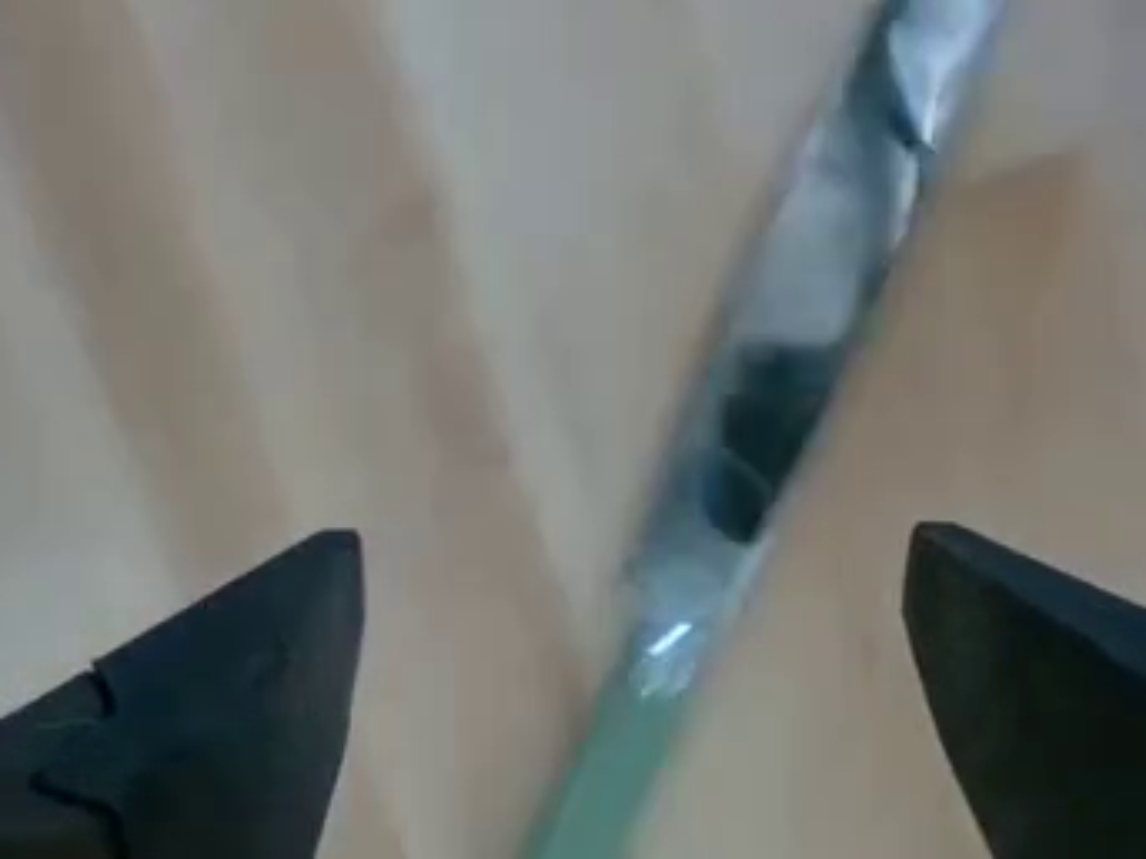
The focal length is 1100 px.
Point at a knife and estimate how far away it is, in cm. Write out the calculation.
Pixel: (863, 178)
Endpoints: (685, 404), (800, 457)
Size in pixels = sqrt((800 - 685)**2 + (457 - 404)**2) = 127 px
True size ~ 1.9 cm
Distance from the camera = focal length * true size / size in pixels = 1100 * 1.9 / 127 = 16.5 cm
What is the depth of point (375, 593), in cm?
18.7
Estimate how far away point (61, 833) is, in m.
0.055
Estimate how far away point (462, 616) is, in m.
0.183
